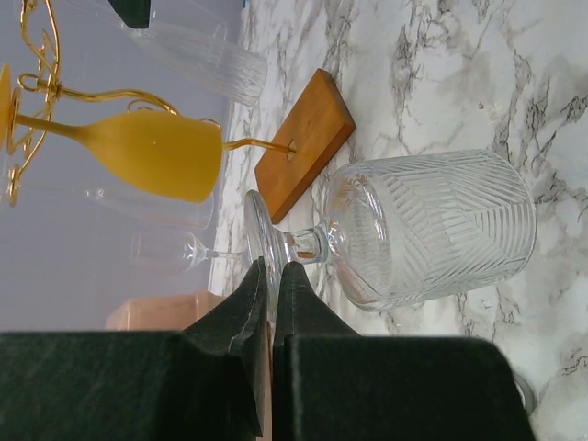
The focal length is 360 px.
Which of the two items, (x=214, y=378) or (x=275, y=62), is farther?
(x=275, y=62)

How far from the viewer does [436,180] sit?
14.4cm

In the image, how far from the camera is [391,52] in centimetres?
41.2

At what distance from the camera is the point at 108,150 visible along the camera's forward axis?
0.987 feet

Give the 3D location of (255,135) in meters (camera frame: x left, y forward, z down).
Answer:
(0.078, 0.695, -0.173)

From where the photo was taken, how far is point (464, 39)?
334 mm

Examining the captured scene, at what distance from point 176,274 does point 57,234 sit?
0.24 metres

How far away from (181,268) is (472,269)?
0.51m

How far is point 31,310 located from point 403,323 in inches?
25.86

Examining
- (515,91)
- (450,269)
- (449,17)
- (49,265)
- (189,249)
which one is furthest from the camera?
(49,265)

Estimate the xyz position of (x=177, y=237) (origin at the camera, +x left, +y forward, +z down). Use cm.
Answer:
(18.5, 56.1, 2.0)

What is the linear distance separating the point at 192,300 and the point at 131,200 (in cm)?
33.7

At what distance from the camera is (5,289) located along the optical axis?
2.049 feet

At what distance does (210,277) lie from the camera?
0.81 metres

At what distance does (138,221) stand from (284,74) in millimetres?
416

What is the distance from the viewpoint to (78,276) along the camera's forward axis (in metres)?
0.69

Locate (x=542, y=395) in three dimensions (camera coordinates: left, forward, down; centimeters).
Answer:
(-17.2, 24.9, 11.9)

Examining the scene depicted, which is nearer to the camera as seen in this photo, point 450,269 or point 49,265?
point 450,269

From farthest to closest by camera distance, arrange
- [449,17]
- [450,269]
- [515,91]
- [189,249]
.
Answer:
[189,249] → [449,17] → [515,91] → [450,269]

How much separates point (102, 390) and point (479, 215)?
0.472ft

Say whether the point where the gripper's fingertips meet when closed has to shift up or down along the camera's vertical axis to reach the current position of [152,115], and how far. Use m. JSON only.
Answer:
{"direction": "up", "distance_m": 0.117}

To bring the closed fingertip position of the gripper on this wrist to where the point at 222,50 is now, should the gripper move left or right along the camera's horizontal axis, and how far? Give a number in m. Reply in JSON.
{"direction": "left", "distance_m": 0.069}

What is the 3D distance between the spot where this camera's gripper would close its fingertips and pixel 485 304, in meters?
0.22

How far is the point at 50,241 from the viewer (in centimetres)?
65.8

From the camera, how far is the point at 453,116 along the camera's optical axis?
1.098 ft

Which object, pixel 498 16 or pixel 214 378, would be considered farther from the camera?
pixel 498 16

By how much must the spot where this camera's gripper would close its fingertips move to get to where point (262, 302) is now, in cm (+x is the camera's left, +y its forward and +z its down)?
(0.3, -5.1, 0.2)
